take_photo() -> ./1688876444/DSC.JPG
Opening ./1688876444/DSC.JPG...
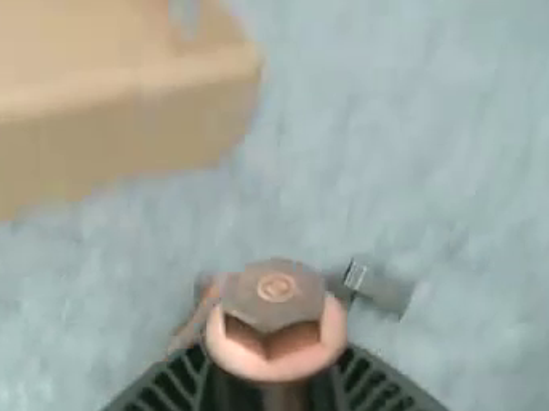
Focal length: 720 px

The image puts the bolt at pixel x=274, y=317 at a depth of 112 millimetres.
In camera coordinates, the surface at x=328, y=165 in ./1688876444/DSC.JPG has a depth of 418 millimetres.
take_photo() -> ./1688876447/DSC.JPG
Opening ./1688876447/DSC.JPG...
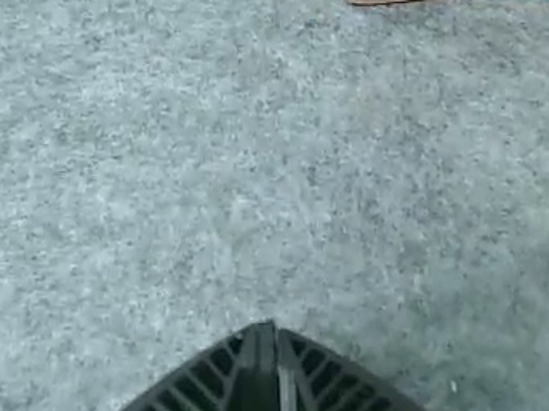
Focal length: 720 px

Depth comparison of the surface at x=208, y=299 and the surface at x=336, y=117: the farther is the surface at x=336, y=117.
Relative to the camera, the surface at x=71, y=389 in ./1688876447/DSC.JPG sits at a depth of 181 millimetres.
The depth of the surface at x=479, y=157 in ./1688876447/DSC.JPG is 219 millimetres.
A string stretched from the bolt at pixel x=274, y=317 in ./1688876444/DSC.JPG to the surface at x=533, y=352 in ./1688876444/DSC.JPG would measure 301 millimetres.
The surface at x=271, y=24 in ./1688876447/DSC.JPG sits 246 millimetres from the camera.
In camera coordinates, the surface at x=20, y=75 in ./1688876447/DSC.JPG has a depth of 231 millimetres.
